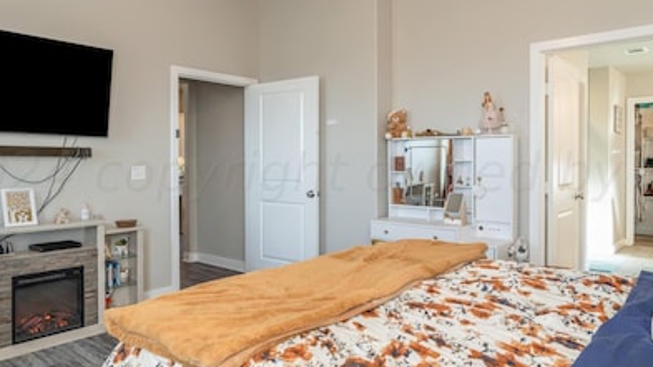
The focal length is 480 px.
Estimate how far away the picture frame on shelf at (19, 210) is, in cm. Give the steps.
Endpoints: (19, 188), (19, 227)
Actual size ≈ 27.2 cm
Apparent size = 227 − 188 = 39 px
Distance from the camera = focal length × actual size / apparent size = 480 × 27.2 / 39 = 334.8 cm
